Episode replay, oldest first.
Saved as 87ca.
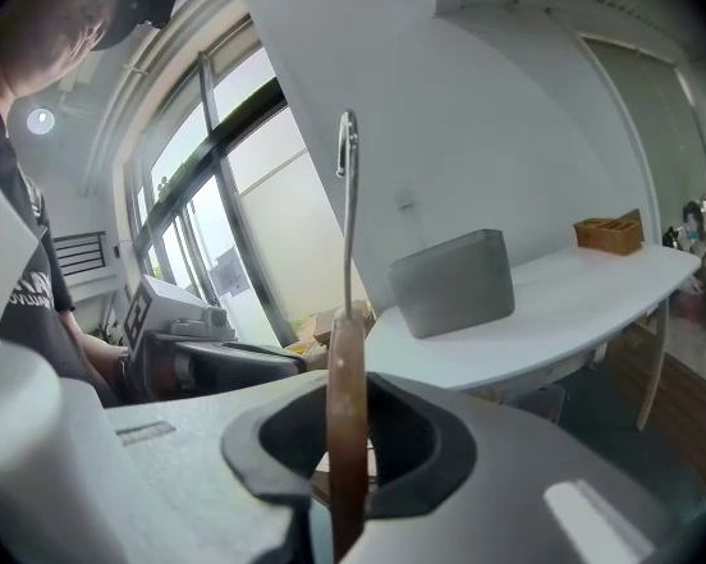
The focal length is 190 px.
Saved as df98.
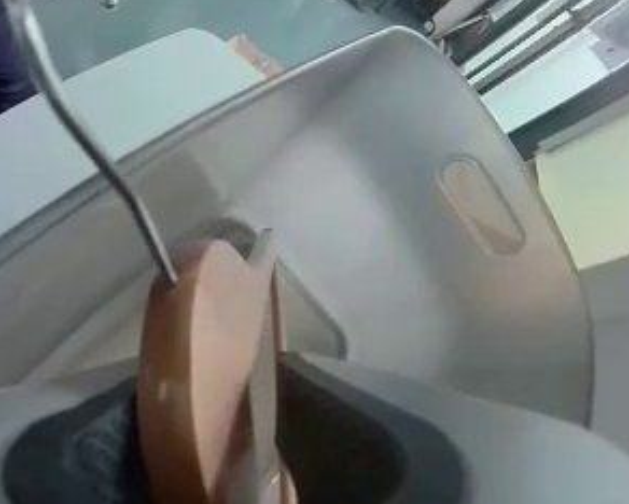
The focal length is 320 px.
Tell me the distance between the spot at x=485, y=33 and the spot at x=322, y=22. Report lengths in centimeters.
141.9 centimeters
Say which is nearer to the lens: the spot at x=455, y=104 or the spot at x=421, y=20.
The spot at x=455, y=104
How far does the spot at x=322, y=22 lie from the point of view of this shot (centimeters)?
190.8 centimeters
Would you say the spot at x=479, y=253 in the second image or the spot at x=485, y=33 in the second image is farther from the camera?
The spot at x=485, y=33 in the second image
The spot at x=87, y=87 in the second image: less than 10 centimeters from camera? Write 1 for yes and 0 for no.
0
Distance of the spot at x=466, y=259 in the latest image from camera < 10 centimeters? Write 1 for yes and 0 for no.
0
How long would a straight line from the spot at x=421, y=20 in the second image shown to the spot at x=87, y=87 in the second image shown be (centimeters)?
356.8 centimeters
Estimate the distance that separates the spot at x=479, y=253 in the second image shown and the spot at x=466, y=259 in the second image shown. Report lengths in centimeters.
1.2 centimeters
